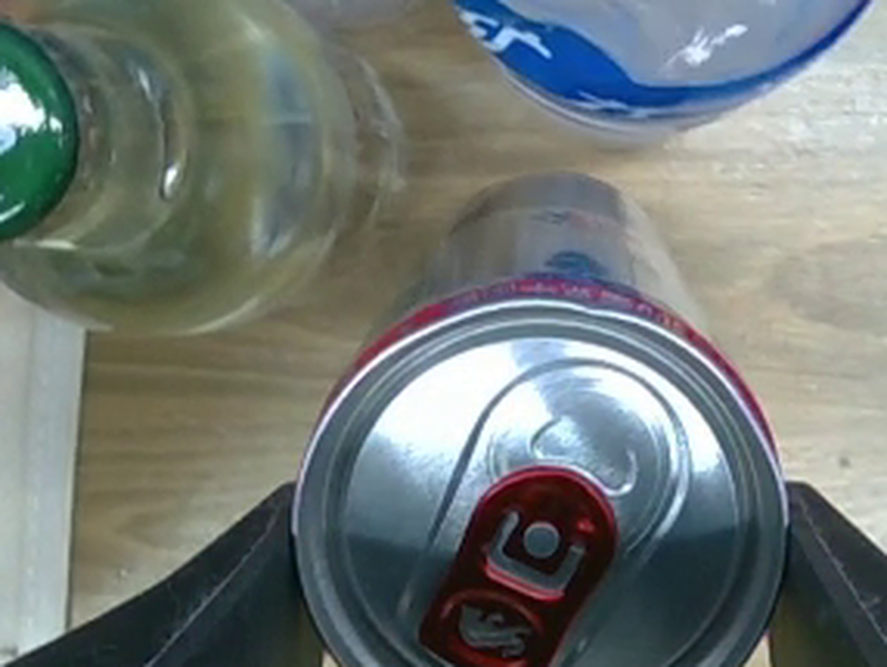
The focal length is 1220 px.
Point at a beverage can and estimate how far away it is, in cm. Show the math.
Pixel: (544, 643)
Endpoints: (312, 614), (734, 370)
Apparent span = √((734 − 312)² + (614 − 370)²) = 487 px
True span ≈ 5.1 cm
Depth = focal length × true span / apparent span = 1220 × 5.1 / 487 = 12.8 cm
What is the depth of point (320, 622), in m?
0.127
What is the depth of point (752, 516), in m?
0.128
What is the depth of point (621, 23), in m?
0.141
